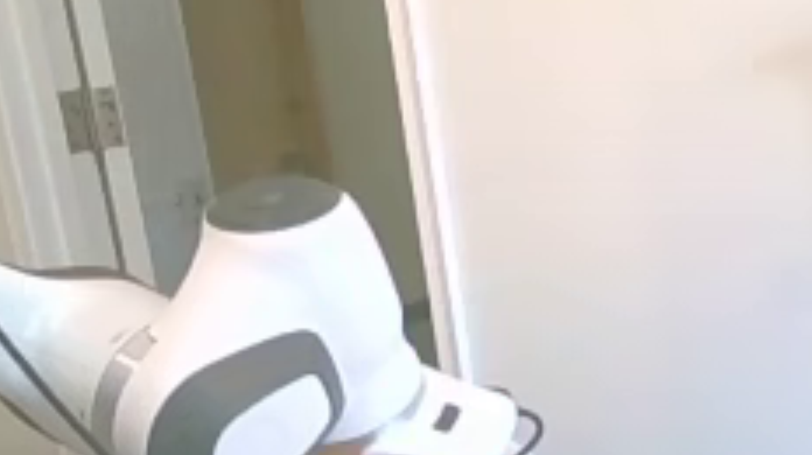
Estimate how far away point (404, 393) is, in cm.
74.5
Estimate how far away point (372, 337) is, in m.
0.712
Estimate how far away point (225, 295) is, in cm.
66.4
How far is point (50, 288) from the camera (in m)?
0.711
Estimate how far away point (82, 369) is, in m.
0.683
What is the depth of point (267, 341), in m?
0.668
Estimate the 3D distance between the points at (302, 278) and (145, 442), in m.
0.109
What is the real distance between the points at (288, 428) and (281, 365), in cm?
3.2
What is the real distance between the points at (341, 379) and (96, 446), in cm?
12.5
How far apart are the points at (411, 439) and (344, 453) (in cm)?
3.7
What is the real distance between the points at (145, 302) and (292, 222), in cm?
9.8
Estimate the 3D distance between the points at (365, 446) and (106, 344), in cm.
14.4
